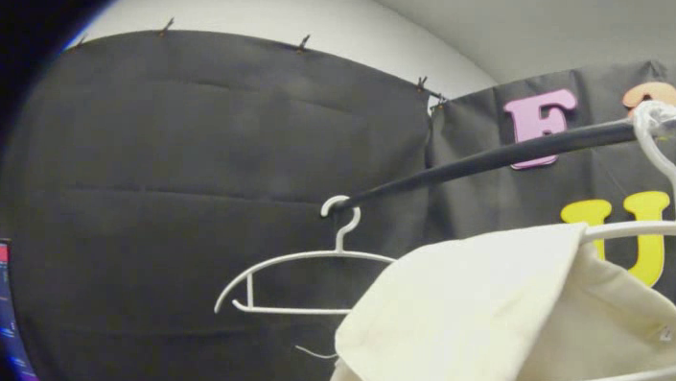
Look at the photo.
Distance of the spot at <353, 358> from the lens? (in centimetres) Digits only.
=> 12.2
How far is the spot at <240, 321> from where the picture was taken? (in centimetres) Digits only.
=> 78.1
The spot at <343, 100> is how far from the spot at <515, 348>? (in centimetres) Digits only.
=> 125.9
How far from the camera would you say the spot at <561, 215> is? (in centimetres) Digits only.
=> 73.0
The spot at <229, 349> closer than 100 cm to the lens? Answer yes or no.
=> yes
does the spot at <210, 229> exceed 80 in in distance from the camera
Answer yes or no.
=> no
